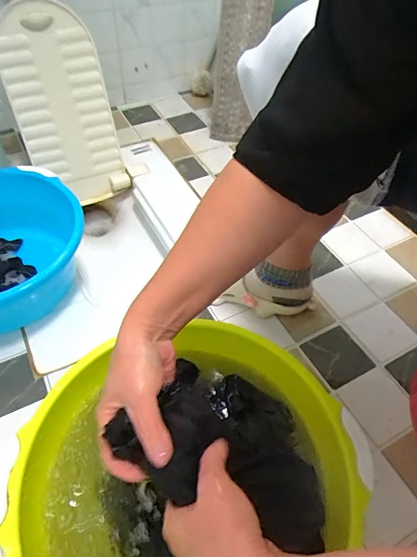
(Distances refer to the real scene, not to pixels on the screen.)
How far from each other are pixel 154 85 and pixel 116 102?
14.3cm

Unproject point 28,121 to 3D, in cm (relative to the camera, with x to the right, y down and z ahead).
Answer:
(-41.1, -36.0, 89.5)

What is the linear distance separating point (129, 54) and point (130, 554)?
3.922ft

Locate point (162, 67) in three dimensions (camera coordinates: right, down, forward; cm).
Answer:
(-14.9, -68.1, 125.7)

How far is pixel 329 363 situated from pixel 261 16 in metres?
0.818

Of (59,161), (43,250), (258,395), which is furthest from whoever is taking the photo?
(59,161)

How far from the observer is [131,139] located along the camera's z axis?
1193mm

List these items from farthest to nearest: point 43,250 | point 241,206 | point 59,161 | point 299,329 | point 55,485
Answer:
point 59,161 > point 43,250 > point 299,329 > point 55,485 > point 241,206

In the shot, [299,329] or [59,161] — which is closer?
[299,329]

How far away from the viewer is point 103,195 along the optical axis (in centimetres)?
102.5

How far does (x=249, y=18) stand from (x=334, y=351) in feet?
2.606

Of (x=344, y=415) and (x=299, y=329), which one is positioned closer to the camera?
(x=344, y=415)

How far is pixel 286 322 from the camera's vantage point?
0.720m

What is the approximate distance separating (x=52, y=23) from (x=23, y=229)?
18.47 inches

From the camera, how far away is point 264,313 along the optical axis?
73.0 centimetres

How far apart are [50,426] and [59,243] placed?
0.460 m

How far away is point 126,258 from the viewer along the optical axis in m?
1.038

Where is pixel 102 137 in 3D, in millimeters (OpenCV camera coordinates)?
(-268, -354, 986)

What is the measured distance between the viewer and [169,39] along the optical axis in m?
1.208

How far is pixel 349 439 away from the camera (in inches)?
17.85

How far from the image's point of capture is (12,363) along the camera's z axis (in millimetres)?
659

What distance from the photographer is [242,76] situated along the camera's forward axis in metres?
0.444

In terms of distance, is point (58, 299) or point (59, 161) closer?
point (58, 299)
